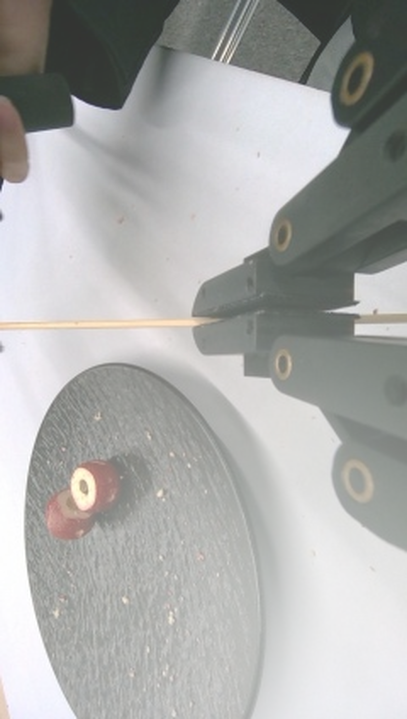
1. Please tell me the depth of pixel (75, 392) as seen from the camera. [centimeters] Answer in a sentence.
The distance from the camera to pixel (75, 392) is 24.3 cm.
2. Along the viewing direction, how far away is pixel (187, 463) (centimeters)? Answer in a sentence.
Along the camera's viewing axis, pixel (187, 463) is 18.3 cm out.
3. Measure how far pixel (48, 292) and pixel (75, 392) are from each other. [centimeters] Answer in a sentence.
distance from pixel (48, 292) to pixel (75, 392) is roughly 12.8 cm
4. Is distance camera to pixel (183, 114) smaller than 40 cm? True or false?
True
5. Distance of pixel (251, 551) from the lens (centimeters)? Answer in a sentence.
Pixel (251, 551) sits 14.6 cm from the camera.
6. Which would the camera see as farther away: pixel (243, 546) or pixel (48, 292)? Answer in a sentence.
Between pixel (243, 546) and pixel (48, 292), the one lying at greater depth is pixel (48, 292).
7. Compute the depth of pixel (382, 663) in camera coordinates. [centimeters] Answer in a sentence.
The estimated depth of pixel (382, 663) from the camera is 13.4 cm.
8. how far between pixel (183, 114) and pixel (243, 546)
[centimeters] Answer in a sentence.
A straight line from pixel (183, 114) to pixel (243, 546) would be 24.1 cm long.
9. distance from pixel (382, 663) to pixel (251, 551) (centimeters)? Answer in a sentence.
The 3D distance between pixel (382, 663) and pixel (251, 551) comes to 5.9 cm.
